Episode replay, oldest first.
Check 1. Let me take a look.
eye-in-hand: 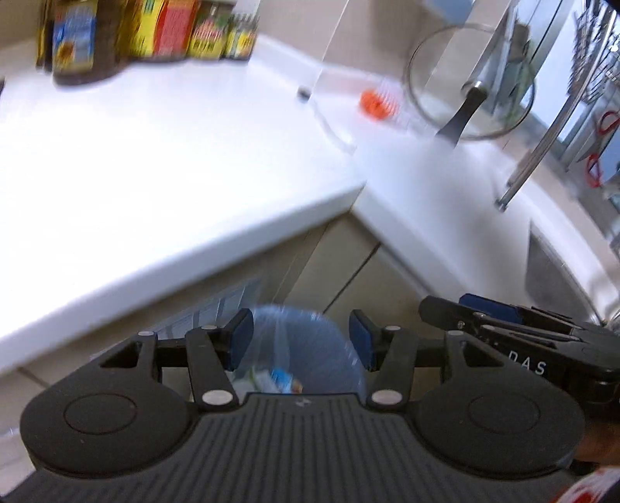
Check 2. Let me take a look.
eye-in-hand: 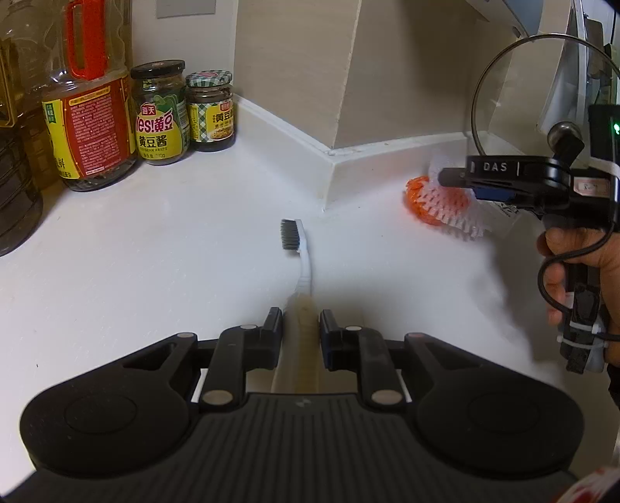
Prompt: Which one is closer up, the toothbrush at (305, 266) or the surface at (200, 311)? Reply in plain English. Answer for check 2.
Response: Pretty sure it's the surface at (200, 311).

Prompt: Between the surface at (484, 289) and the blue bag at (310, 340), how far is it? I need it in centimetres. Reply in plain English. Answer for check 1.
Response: ~29.5 cm

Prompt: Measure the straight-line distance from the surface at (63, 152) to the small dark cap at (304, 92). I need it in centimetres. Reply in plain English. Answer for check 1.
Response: roughly 36.0 cm

